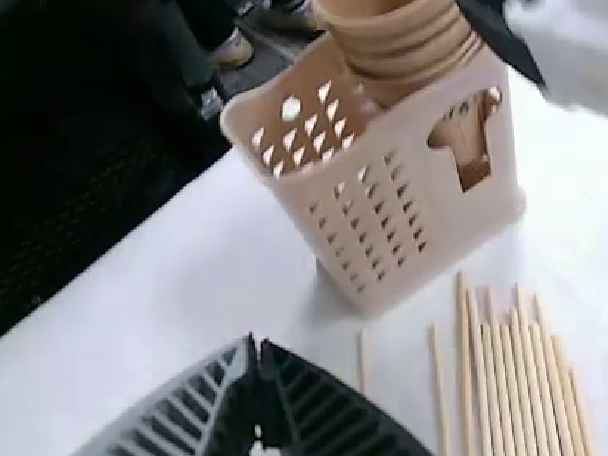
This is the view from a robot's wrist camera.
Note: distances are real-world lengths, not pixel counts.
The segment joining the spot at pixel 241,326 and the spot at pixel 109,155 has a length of 0.315 meters.
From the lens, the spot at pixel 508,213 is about 0.439 meters away.
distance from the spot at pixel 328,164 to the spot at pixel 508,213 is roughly 0.161 meters
